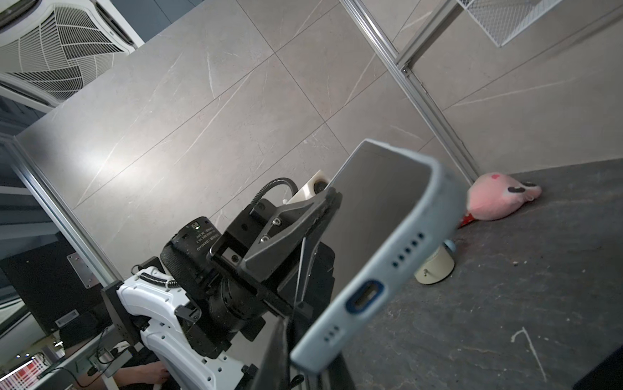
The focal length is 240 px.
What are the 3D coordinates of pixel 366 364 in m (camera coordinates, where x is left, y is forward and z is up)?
(-0.103, 0.453, -0.299)

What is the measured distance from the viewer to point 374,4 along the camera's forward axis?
0.719m

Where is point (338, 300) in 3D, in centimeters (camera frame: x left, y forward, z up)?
(-0.7, 6.6, -2.7)

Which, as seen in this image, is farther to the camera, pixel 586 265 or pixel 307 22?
pixel 307 22

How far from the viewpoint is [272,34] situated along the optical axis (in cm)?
74.0

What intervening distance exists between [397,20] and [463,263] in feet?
2.051

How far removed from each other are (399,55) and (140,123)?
0.780m

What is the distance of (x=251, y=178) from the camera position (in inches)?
27.95

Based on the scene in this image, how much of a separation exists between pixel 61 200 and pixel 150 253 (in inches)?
10.84

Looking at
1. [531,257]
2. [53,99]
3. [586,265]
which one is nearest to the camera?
[586,265]

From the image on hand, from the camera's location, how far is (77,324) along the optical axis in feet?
2.208

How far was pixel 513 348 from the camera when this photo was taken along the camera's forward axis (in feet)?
1.027

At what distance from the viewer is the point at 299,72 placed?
2.444ft

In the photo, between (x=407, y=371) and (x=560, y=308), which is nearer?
(x=560, y=308)

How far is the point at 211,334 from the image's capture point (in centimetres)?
25.8

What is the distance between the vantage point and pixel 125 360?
71.6cm

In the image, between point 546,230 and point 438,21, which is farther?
point 438,21

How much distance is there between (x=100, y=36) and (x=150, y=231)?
6.046 feet

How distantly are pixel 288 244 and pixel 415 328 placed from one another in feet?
1.310

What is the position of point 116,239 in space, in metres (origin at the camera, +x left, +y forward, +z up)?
(0.548, 0.652, -0.117)

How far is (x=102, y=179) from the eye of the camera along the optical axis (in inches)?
25.79

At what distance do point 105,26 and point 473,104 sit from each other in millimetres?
2289

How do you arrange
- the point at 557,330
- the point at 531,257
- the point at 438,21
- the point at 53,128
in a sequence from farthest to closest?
the point at 53,128
the point at 438,21
the point at 531,257
the point at 557,330
